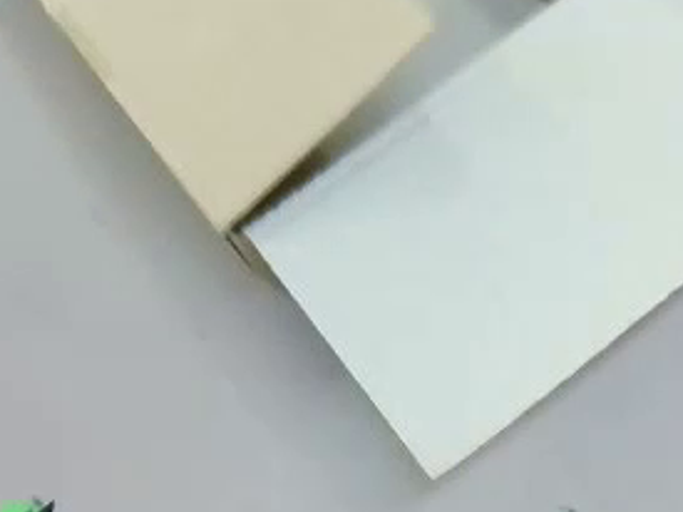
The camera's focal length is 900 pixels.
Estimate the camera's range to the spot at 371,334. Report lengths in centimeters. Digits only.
36.7
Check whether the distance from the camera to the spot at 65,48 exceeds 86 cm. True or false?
false
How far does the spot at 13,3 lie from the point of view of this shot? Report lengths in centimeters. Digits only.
53.7
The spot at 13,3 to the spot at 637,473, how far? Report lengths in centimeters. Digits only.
46.3
